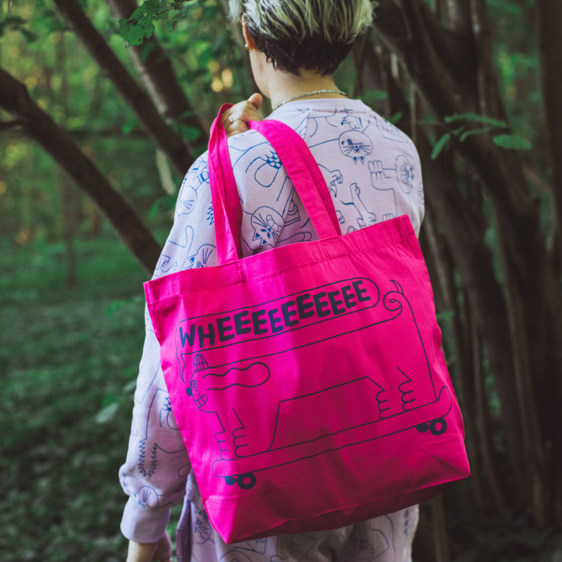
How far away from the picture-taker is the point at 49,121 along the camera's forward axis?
4.83 ft

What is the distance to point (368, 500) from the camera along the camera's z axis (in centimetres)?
85

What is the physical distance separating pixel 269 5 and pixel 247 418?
2.49ft

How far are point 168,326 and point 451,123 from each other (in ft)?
3.58

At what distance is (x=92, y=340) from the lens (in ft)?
22.0

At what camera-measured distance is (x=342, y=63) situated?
7.38 ft

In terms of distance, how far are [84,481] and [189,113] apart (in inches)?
112

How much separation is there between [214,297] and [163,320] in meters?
0.11

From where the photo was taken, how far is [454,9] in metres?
1.91

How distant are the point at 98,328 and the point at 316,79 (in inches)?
275

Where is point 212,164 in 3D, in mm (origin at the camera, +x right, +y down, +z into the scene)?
(-124, -212, 876)

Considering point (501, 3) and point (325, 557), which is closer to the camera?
point (325, 557)

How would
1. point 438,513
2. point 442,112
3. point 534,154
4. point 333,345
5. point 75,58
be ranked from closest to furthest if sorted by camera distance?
point 333,345 < point 442,112 < point 438,513 < point 534,154 < point 75,58

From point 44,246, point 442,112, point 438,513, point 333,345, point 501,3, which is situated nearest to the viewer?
point 333,345

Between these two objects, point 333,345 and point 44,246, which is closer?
point 333,345

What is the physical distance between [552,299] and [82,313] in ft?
25.3

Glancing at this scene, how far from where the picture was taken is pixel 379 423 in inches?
32.8

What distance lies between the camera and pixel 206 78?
2.21m

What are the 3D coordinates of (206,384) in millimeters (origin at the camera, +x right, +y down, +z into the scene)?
(-127, 177, 824)

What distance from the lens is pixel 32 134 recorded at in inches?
57.5

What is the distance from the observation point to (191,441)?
862mm

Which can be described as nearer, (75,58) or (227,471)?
(227,471)

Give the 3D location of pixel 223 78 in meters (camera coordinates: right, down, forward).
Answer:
(-0.37, -1.29, 3.09)
